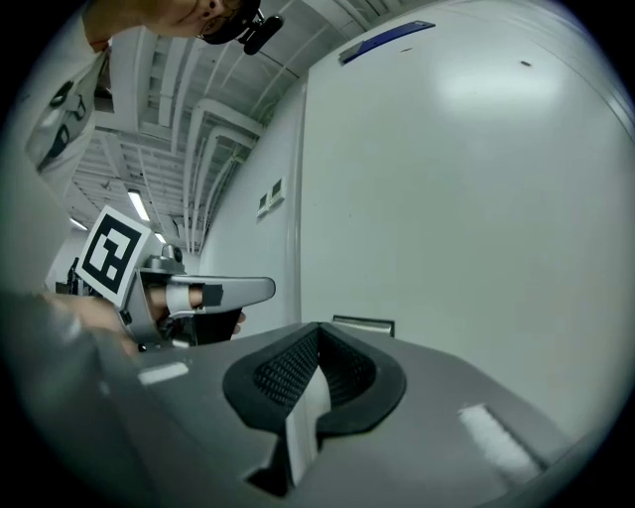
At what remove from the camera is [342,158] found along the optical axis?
195 mm

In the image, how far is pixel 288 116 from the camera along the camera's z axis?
1.809 ft

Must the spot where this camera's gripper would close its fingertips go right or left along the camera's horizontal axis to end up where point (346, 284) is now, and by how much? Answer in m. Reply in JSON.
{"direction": "right", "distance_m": 0.035}

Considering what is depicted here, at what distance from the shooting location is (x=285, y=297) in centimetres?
35.8

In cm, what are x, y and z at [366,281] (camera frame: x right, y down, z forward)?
(4.7, 3.1, 15.2)

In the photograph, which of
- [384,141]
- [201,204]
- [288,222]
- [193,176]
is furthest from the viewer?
[201,204]

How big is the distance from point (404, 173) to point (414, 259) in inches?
3.60

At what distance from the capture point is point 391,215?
0.470ft

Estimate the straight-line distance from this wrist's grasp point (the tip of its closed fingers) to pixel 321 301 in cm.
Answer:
8.1

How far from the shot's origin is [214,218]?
187.3cm

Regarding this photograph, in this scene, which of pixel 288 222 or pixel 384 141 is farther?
pixel 288 222

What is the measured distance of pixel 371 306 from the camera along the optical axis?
144mm

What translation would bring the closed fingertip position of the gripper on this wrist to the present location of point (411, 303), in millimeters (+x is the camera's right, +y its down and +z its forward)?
(88, -7, 14)

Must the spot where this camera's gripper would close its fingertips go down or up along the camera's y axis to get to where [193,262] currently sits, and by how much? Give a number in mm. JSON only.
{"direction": "down", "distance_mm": 254}

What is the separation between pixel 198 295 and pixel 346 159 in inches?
9.14

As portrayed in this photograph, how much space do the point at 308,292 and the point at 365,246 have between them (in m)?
0.10

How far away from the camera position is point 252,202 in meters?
0.65

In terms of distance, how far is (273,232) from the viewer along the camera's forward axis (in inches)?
17.55

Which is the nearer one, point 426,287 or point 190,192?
point 426,287

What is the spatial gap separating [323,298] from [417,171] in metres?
0.18

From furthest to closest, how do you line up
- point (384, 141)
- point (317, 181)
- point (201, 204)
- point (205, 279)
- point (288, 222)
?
point (201, 204) → point (288, 222) → point (317, 181) → point (384, 141) → point (205, 279)

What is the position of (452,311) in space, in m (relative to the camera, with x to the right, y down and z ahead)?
(0.109, 0.049, 0.097)

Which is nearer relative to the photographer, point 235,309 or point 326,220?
point 235,309

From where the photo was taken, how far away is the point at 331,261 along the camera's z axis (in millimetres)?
185

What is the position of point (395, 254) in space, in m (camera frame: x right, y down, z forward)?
(0.071, 0.003, 0.137)

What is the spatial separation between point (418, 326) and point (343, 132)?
276 millimetres

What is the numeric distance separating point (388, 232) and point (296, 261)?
0.764ft
